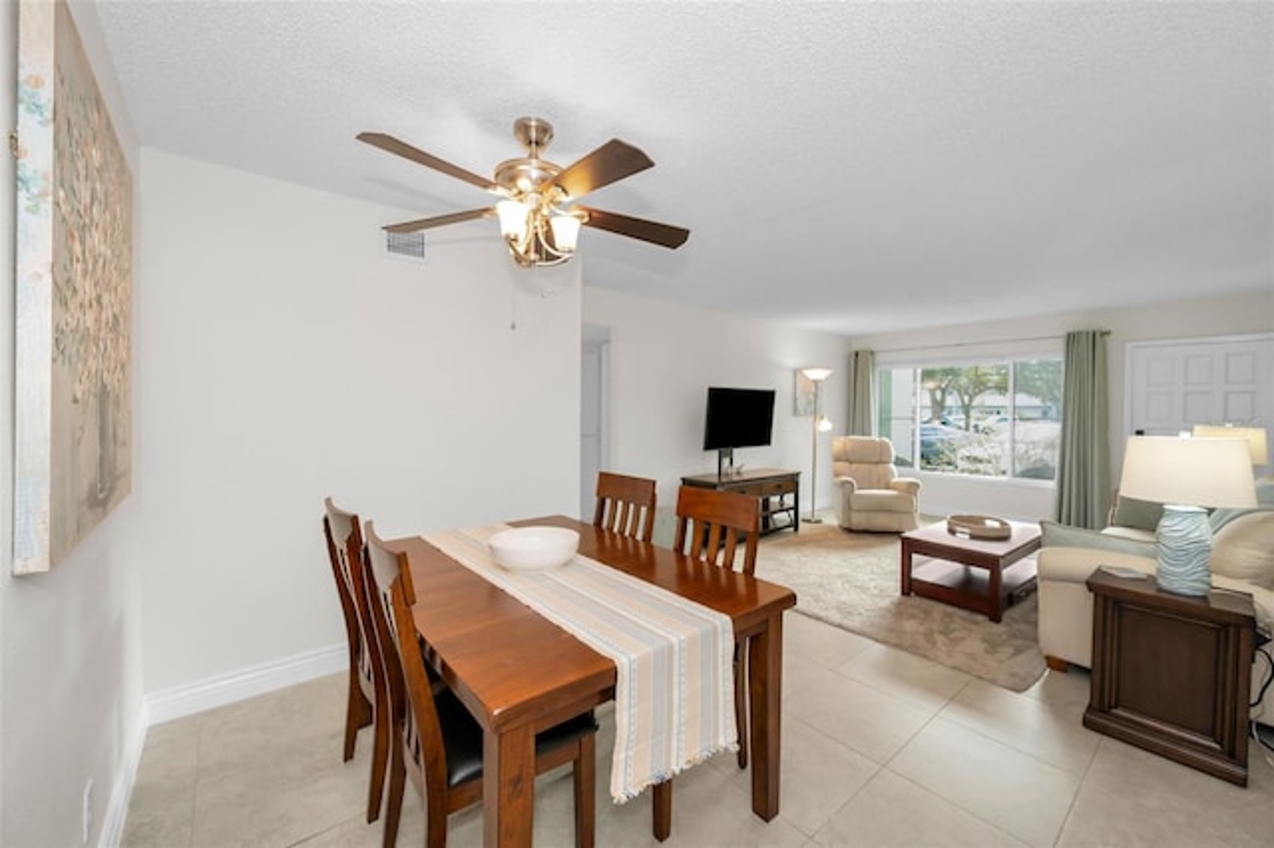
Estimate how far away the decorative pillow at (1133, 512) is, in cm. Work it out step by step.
Edge pixels: (1112, 509), (1160, 518)
Actual size ~ 36.8 cm
Size in the image = sqrt((1160 - 1112)**2 + (518 - 509)**2) = 49 px
Focal length ~ 520 px
Depth = focal length * actual size / size in the image = 520 * 36.8 / 49 = 390.5 cm
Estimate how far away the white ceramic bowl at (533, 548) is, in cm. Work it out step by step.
Edge pixels: (489, 550), (579, 545)
Actual size ~ 31.6 cm
Size in the image = sqrt((579 - 489)**2 + (550 - 545)**2) = 90 px
Depth = focal length * actual size / size in the image = 520 * 31.6 / 90 = 182.6 cm
